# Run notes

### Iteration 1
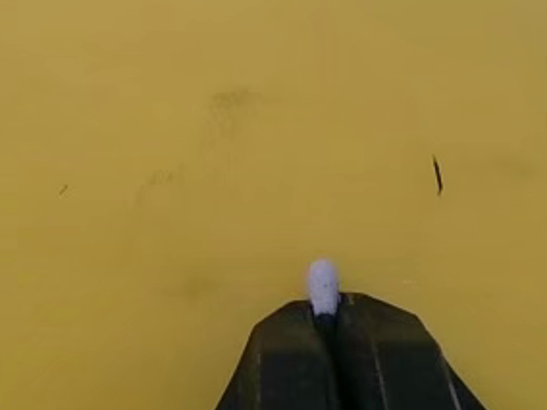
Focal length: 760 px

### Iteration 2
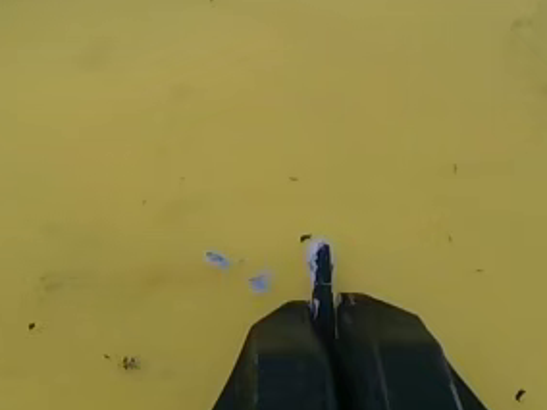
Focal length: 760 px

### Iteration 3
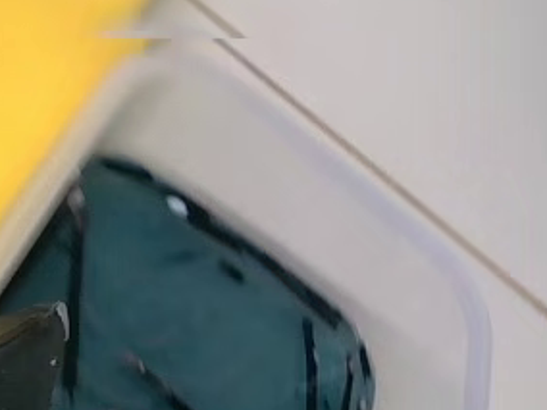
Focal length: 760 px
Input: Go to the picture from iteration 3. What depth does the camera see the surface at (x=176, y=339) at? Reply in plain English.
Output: Around 23.3 centimeters.
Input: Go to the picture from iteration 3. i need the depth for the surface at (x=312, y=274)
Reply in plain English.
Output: The depth is 28.1 centimeters.
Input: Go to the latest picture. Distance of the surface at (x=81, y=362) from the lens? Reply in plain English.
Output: 20.8 centimeters from the camera.
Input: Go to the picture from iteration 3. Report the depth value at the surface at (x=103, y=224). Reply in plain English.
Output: The camera is 23.1 centimeters from the surface at (x=103, y=224).
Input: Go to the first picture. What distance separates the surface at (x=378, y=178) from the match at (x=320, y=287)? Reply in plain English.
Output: Estimated: 2.8 centimeters.
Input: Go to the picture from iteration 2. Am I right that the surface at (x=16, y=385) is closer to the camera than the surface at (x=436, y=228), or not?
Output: Yes
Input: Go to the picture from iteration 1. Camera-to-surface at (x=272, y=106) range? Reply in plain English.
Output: Somewhere near 13.0 centimeters.
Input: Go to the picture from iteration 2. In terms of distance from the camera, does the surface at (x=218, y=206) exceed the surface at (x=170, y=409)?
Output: Yes
